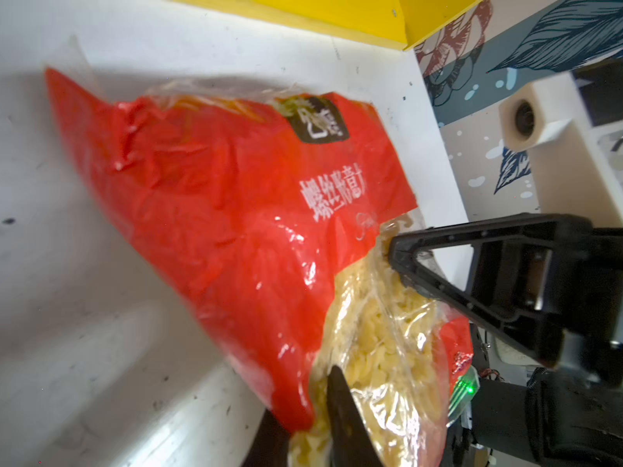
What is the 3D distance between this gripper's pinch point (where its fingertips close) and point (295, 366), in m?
0.016

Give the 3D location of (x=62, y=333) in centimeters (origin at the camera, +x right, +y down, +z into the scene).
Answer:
(-8.7, 3.3, 9.2)

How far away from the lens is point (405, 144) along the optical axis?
0.320 meters

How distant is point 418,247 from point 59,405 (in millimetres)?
163

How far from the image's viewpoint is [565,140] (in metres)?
0.138

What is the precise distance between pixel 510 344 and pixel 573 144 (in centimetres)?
10.0

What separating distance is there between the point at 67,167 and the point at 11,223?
0.024 m

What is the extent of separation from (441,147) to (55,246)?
0.457m

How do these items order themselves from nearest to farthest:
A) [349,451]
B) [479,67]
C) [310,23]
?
[349,451], [310,23], [479,67]

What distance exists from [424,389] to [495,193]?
46.8 cm

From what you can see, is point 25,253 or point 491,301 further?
point 491,301

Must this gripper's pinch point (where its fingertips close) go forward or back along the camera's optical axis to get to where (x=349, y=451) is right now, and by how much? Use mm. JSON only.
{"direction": "back", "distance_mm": 34}

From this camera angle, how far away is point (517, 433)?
0.830 feet

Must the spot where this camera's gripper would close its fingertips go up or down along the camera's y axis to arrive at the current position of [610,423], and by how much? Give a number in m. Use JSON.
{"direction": "down", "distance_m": 0.091}

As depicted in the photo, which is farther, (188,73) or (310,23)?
(310,23)

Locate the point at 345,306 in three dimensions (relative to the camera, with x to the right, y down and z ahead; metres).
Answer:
(0.015, 0.029, 0.114)

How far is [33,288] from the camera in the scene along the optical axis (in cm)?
8.8

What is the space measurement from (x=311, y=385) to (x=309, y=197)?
0.203 ft

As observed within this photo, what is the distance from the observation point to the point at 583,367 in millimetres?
115

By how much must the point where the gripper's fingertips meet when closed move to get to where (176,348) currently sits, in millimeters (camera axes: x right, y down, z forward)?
(-58, -1, 22)

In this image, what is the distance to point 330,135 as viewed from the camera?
0.425ft

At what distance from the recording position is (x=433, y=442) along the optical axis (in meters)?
0.131

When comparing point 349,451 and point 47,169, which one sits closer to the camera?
point 349,451

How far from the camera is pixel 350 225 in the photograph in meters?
0.123

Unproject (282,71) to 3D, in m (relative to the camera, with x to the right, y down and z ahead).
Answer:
(-0.021, -0.108, 0.185)

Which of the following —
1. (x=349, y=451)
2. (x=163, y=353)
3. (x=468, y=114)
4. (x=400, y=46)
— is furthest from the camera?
(x=468, y=114)

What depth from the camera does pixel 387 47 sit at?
0.321 m
